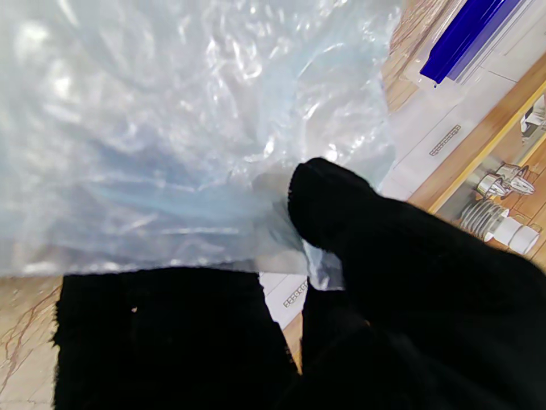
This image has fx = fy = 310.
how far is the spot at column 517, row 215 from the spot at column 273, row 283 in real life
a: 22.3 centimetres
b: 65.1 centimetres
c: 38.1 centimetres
c
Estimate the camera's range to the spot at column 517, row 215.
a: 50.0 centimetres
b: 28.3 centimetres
a
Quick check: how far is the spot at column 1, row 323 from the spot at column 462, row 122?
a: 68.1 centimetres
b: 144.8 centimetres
a
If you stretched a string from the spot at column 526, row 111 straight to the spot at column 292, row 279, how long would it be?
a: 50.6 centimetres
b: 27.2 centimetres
a
